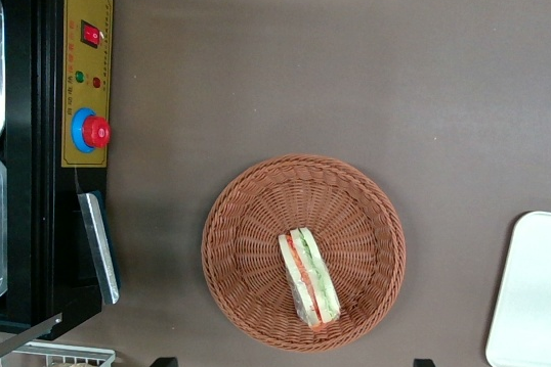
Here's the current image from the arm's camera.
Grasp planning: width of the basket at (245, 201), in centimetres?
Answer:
Around 29.6 centimetres, I'd say.
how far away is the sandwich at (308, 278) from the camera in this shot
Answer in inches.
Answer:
Looks like 21.4 inches.
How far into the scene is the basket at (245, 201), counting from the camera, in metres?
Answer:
About 0.590 metres.
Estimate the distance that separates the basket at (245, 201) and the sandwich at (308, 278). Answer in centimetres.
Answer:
My estimate is 15.3 centimetres.
